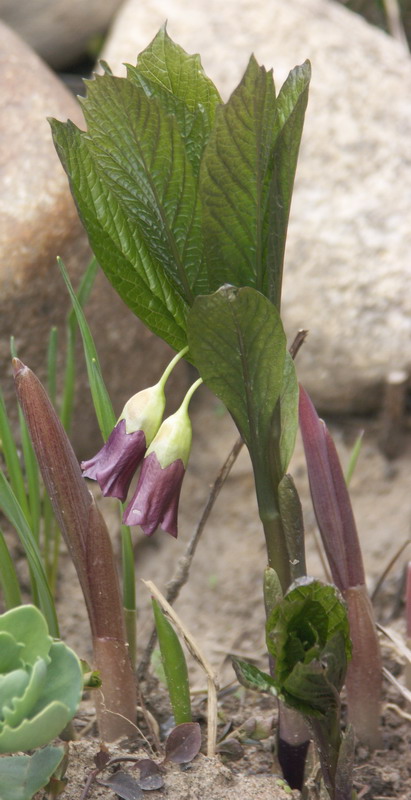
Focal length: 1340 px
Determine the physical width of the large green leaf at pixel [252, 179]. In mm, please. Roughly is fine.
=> 20
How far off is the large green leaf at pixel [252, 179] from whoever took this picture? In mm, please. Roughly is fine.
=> 293
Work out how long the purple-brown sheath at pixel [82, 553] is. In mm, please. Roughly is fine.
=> 95
